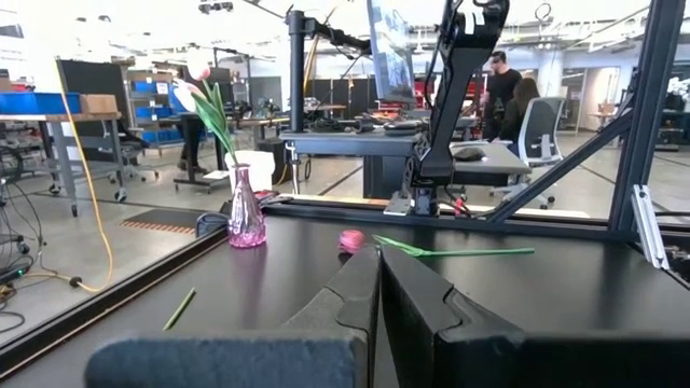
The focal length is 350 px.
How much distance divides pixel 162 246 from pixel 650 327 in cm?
295.1

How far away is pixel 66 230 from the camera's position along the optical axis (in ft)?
10.037

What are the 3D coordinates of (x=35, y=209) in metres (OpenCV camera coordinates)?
(-3.178, 0.127, 3.501)

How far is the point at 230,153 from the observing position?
589 mm

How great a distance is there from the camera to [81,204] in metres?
3.749

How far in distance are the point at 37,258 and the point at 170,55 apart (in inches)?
139.70

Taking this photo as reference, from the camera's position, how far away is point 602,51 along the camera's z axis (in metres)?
4.305

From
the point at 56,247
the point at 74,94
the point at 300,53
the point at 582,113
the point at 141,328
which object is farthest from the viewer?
the point at 582,113

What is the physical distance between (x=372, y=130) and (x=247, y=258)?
704 mm

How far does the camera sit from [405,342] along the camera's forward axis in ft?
0.239

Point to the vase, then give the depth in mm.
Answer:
[245, 210], 617 mm

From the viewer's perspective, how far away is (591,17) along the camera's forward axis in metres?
4.226

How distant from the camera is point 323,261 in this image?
566 mm

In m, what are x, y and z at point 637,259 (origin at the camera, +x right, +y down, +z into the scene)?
(0.469, 0.101, 0.559)

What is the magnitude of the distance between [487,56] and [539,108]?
110.70 inches

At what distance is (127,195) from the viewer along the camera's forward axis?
4119mm

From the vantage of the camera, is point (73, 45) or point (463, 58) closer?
point (463, 58)

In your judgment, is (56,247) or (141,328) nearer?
(141,328)
